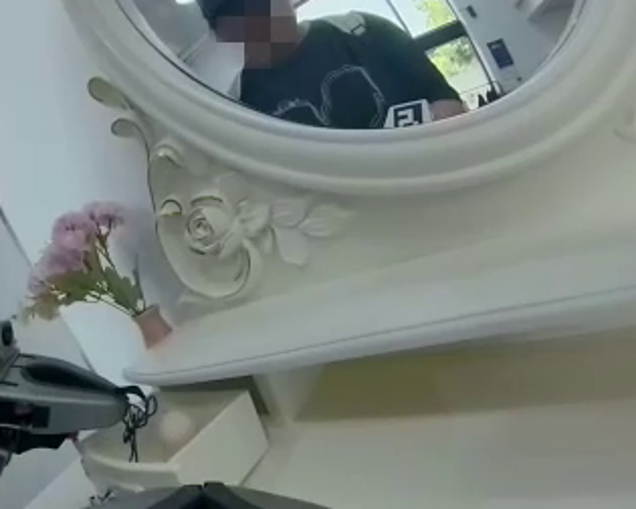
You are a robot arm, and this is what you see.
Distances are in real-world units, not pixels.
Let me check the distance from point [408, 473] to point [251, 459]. Around 11.9cm.
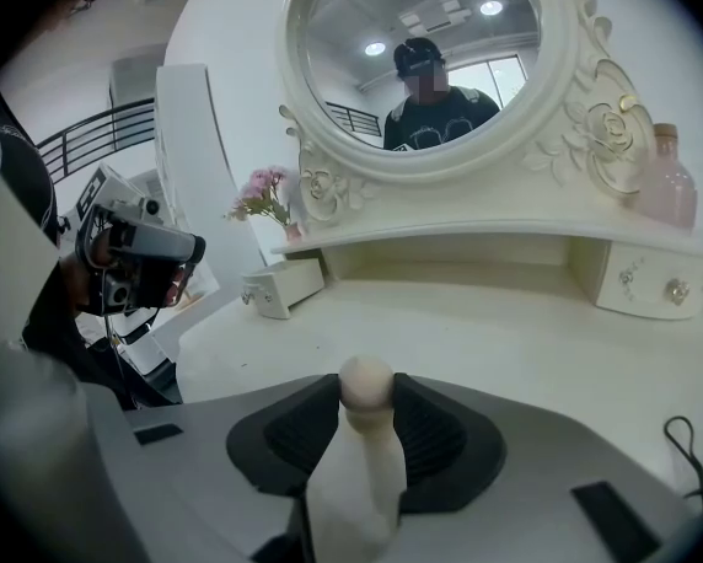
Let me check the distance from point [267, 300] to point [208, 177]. Around 77.7cm.
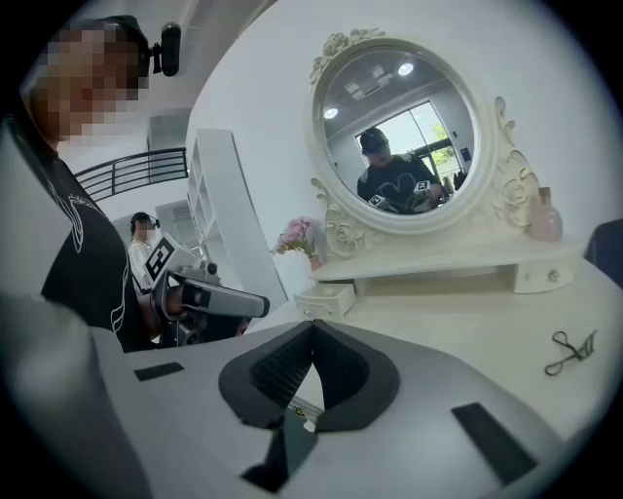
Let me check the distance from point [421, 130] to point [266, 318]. Around 76.4cm.
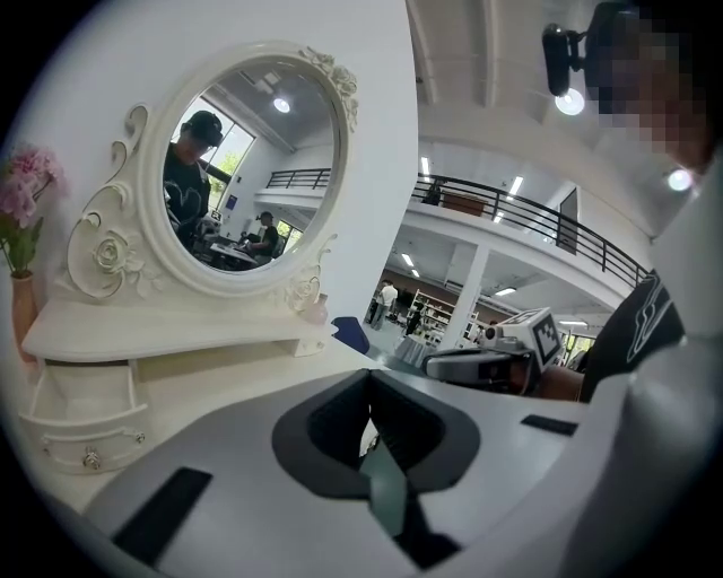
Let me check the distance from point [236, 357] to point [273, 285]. Around 21.3cm.
